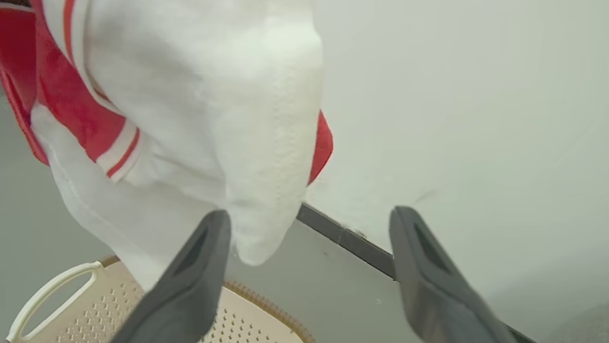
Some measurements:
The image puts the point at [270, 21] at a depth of 11.7cm.
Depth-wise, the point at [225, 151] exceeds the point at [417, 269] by 4.0cm.
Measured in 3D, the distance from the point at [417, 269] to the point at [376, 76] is 47.0cm.
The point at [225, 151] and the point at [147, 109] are 3.5cm apart.
